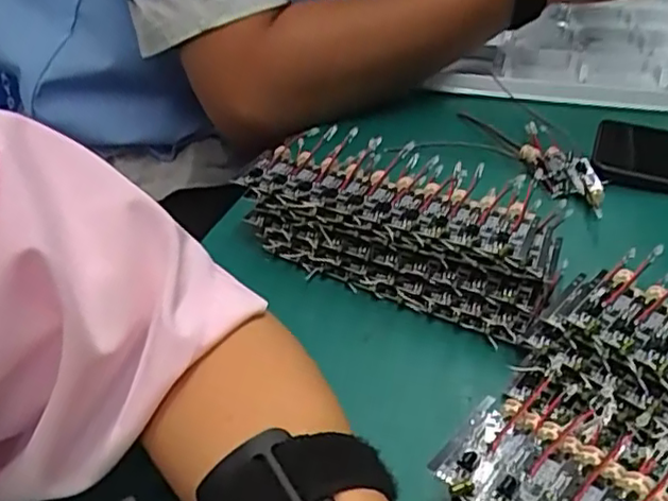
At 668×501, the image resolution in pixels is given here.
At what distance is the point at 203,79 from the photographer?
20.85 inches

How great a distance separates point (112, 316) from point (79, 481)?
0.193ft

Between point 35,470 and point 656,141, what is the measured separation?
1.604 ft

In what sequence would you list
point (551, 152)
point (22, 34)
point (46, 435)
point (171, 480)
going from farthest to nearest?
point (22, 34)
point (551, 152)
point (171, 480)
point (46, 435)

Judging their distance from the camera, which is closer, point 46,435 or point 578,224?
point 46,435

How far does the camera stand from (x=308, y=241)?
0.368m

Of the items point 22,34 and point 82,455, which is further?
point 22,34

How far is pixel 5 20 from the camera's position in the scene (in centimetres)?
70.8

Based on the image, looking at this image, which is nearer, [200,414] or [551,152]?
[200,414]

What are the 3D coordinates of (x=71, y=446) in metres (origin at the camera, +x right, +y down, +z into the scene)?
(-0.086, 0.065, 0.220)

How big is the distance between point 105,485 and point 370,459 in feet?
0.342

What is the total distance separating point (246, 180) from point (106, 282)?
164mm

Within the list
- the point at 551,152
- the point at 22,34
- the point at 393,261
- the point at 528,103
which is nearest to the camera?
the point at 393,261

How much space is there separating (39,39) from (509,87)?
469 millimetres

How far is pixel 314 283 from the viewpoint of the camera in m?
0.369

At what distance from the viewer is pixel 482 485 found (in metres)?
0.228

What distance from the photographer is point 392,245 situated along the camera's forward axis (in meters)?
0.351

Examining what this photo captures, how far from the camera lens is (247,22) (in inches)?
20.13

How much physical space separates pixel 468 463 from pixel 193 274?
0.122 metres

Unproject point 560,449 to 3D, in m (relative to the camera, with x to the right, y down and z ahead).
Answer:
(0.081, 0.071, 0.239)

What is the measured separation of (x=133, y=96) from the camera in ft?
2.028

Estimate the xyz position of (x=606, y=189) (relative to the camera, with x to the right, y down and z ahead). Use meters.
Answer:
(0.183, -0.041, 0.448)

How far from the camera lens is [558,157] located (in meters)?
0.458
